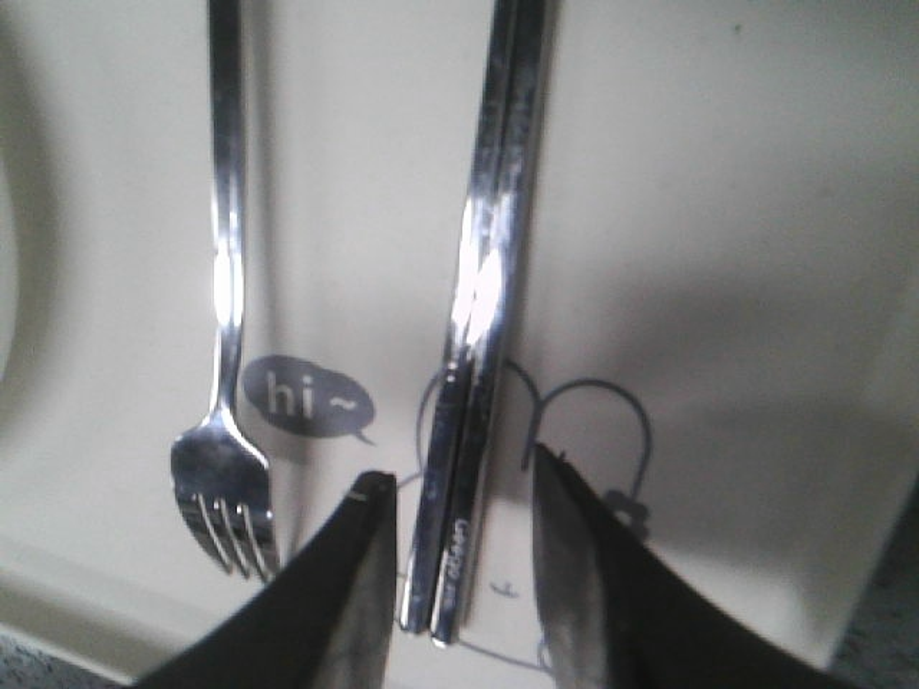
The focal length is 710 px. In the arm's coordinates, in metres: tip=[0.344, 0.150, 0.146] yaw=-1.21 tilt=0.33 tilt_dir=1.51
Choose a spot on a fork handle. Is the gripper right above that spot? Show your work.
Fork handle: pixel (231, 151)
Where the gripper would land: (517, 448)
Offset right in the picture ~ -0.057 m
Offset up in the picture ~ 0.062 m
Picture right, in the arm's axes = (cos(yaw), sin(yaw)) = (cos(-1.21), sin(-1.21)) = (0.353, -0.936)
Picture up, in the arm's axes = (-sin(yaw), cos(yaw)) = (0.936, 0.353)
Move = offset right * picture right + offset up * picture up = -0.057 * (0.353, -0.936) + 0.062 * (0.936, 0.353) = (0.038, 0.075) m
Target = tip + move = (0.344, 0.150) + (0.038, 0.075) = (0.382, 0.225) m
Distance to move = sqrt(0.038**2 + 0.075**2) = 0.084 m
Lined up (within 0.02 m)? 0.084 >= 0.02, so no
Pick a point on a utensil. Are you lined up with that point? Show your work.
Utensil: pixel (496, 208)
Where the gripper would land: (517, 448)
Offset right in the picture ~ -0.003 m
Offset up in the picture ~ 0.049 m
Picture right, in the arm's axes = (cos(yaw), sin(yaw)) = (cos(-1.21), sin(-1.21)) = (0.353, -0.936)
Picture up, in the arm's axes = (-sin(yaw), cos(yaw)) = (0.936, 0.353)
Move = offset right * picture right + offset up * picture up = -0.003 * (0.353, -0.936) + 0.049 * (0.936, 0.353) = (0.045, 0.020) m
Target = tip + move = (0.344, 0.150) + (0.045, 0.020) = (0.389, 0.170) m
Distance to move = sqrt(0.045**2 + 0.020**2) = 0.049 m
Lined up (within 0.02 m)? 0.049 >= 0.02, so no
